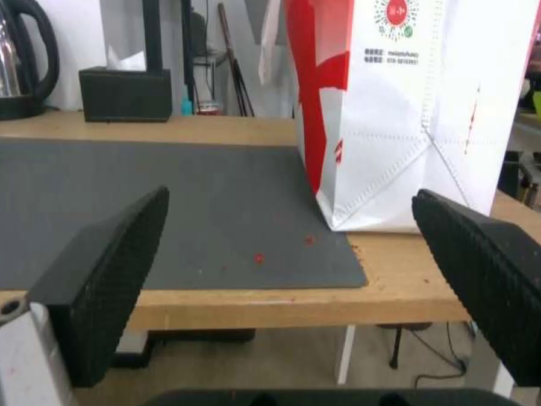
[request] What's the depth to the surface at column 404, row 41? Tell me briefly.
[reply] About 11.7 inches.
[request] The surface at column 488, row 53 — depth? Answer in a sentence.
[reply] I'd say 11.7 inches.
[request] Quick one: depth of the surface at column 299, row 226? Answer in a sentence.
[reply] The surface at column 299, row 226 sits about 14.4 inches away.
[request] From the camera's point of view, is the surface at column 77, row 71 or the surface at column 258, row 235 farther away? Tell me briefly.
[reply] Looks like the surface at column 77, row 71.
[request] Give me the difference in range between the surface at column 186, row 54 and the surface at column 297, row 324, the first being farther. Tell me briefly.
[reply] Looks like 41.1 inches.
